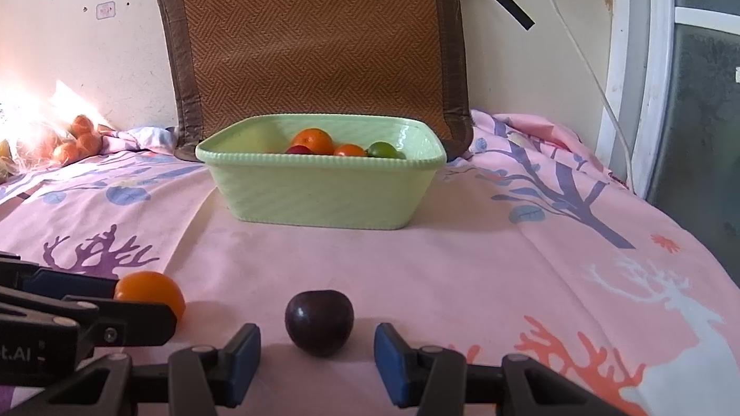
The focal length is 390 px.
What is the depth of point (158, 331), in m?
0.155
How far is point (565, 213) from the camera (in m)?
0.291
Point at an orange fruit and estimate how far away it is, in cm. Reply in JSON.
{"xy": [317, 141], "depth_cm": 35.4}
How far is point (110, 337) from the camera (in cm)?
13.1
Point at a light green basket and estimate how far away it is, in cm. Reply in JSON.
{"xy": [264, 183], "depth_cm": 25.2}
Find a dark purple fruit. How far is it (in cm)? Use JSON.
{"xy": [319, 316], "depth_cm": 15.6}
